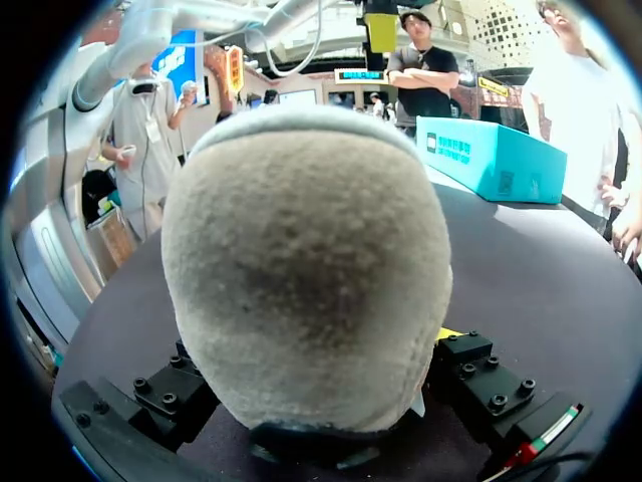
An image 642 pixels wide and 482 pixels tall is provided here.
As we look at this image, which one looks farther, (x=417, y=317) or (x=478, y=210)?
(x=478, y=210)

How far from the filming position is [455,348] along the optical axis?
6.5 cm

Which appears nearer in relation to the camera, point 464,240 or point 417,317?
point 417,317

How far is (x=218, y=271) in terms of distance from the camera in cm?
3.9

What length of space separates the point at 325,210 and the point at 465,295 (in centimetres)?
15.6

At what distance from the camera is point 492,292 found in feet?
0.456

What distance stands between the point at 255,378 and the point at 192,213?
0.134 feet

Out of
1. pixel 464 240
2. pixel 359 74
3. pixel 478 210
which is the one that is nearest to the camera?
pixel 464 240

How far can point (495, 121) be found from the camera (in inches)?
143.34

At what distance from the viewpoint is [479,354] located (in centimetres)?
6.0

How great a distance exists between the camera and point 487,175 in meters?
0.287

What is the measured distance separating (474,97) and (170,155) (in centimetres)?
672.9

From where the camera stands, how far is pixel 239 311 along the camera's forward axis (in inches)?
1.57

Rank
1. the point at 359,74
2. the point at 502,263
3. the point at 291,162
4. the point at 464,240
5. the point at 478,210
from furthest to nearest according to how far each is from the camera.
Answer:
the point at 359,74
the point at 478,210
the point at 464,240
the point at 502,263
the point at 291,162

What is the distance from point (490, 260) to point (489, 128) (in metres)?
0.248

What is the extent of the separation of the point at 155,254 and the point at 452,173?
0.593m

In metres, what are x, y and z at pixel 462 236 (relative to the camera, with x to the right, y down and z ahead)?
(0.149, -0.012, 0.214)

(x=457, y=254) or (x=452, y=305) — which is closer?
(x=452, y=305)

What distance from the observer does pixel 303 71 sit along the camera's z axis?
476.1cm

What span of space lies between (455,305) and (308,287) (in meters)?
0.142

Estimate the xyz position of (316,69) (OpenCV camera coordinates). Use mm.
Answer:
(-560, -5344, 4704)

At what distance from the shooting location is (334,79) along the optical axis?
15.584 ft

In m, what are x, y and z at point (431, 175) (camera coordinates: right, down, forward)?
(0.225, -0.167, 0.435)
